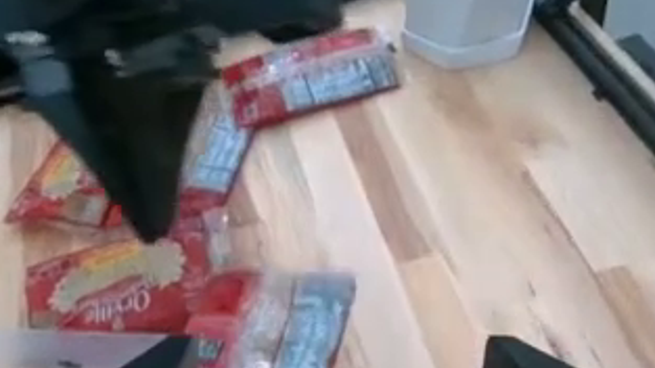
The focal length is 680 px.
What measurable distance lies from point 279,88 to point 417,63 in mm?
142

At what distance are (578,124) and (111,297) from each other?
0.422 metres

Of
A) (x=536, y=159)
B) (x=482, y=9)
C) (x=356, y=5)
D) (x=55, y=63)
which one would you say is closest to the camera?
(x=55, y=63)

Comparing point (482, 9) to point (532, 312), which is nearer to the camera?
point (532, 312)

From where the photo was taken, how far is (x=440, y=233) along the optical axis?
1.791 feet

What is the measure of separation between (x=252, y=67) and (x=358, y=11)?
15.4 centimetres

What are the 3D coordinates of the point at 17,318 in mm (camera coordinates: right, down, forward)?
(-258, 111, 537)

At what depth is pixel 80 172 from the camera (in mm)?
639

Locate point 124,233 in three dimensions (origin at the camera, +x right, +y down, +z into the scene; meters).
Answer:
(-0.179, 0.043, 0.584)

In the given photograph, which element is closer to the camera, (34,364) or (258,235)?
(34,364)

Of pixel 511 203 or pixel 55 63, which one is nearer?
pixel 55 63

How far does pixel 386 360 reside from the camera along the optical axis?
46.8cm

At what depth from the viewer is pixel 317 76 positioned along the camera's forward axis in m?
0.699

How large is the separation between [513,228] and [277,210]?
195 mm

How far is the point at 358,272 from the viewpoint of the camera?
1.727ft

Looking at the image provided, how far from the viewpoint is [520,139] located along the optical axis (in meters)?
0.610

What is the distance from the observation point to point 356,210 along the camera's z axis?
57.6 centimetres

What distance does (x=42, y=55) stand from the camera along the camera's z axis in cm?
25.4

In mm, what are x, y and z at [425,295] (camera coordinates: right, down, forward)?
(72, 83, 504)

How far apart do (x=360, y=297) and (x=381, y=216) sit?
0.279 feet

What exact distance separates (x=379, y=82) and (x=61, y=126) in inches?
17.69

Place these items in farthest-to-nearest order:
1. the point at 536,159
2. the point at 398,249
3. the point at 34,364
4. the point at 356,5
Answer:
the point at 356,5
the point at 536,159
the point at 398,249
the point at 34,364

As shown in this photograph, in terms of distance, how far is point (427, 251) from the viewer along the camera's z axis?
1.751 ft
